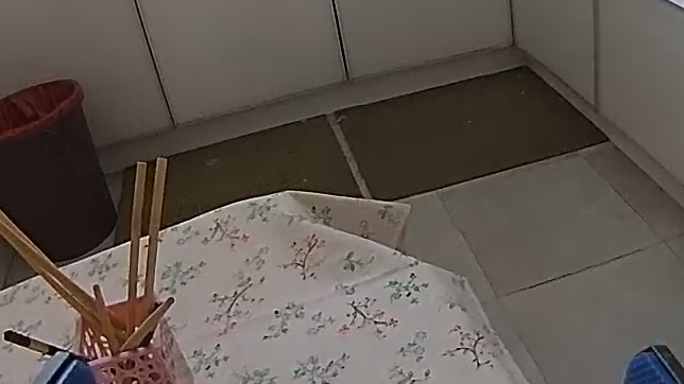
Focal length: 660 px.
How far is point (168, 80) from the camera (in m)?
1.377
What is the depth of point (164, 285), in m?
0.680
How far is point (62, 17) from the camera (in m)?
1.246
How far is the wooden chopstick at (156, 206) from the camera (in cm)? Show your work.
Physical span: about 11.5 cm
Endpoints: (147, 295), (161, 157)
Apparent span = sqrt((161 - 147)^2 + (295 - 157)^2) = 139 px
Distance from the camera = focal length * physical span / apparent span = 660 * 11.5 / 139 = 54.6 cm
